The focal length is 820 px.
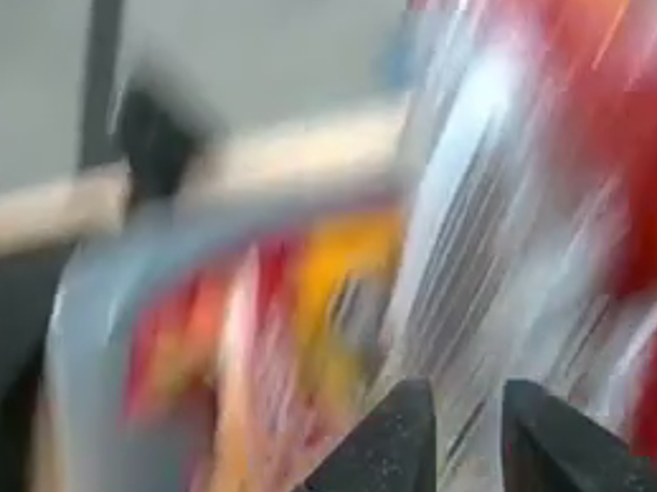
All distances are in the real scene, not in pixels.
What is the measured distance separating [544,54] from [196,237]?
0.331 ft

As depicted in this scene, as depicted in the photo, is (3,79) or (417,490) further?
(3,79)

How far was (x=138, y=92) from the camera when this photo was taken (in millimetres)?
271

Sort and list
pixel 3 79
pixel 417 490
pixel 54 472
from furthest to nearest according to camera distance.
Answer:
pixel 3 79 → pixel 54 472 → pixel 417 490

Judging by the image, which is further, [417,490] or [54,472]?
[54,472]

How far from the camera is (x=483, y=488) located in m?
0.127

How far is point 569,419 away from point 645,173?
0.053 metres

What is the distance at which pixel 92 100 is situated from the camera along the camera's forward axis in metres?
1.464

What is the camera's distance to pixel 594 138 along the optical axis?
5.08 inches

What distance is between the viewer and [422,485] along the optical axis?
0.247ft

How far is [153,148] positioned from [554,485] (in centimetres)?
21.0

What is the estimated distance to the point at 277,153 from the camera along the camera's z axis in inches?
10.91

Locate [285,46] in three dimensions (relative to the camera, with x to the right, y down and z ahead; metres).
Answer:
(-0.066, -0.322, 1.353)

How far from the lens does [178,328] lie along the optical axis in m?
0.195

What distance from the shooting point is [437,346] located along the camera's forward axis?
0.435ft

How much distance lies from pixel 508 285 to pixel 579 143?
0.025 metres

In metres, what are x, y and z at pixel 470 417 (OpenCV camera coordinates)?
(0.023, 0.027, 0.129)

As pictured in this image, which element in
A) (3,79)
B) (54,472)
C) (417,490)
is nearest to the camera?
(417,490)

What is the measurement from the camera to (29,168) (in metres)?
1.460

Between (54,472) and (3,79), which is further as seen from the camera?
(3,79)

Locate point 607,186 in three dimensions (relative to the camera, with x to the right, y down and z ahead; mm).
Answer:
(44, -9, 127)

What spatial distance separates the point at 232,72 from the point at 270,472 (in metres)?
1.271

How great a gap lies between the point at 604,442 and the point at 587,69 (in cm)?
7.1
